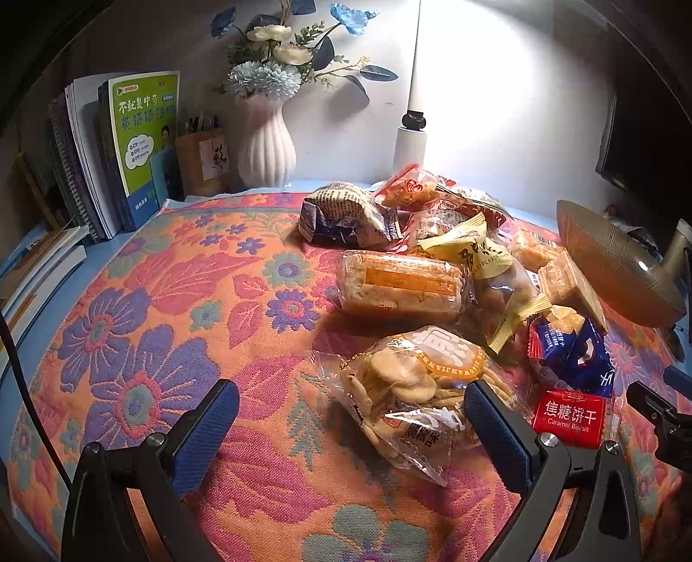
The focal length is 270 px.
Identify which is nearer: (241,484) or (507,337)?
(241,484)

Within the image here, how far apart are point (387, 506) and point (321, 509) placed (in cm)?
3.2

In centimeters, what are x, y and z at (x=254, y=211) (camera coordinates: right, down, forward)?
(-11.7, -11.9, 30.7)

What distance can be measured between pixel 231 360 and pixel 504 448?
0.15m

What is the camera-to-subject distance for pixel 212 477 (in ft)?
0.33

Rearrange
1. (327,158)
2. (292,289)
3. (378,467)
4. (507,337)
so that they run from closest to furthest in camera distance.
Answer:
(378,467)
(507,337)
(292,289)
(327,158)

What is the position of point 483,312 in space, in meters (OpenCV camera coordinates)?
(0.086, 0.004, 0.153)

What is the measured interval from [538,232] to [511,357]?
28.4cm

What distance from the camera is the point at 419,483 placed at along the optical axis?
108mm

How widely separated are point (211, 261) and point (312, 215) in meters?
0.11

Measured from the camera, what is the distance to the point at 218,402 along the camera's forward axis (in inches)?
3.54

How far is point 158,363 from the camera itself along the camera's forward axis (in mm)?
144

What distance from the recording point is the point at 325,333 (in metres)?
0.18

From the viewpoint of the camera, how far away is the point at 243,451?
11.6 centimetres

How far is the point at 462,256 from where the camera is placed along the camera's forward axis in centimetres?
15.8

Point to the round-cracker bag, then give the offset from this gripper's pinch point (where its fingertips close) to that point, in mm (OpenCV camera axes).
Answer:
(415, 389), offset (30, 2, -21)

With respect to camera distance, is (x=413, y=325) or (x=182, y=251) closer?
(x=413, y=325)

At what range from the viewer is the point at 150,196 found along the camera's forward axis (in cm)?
33.5
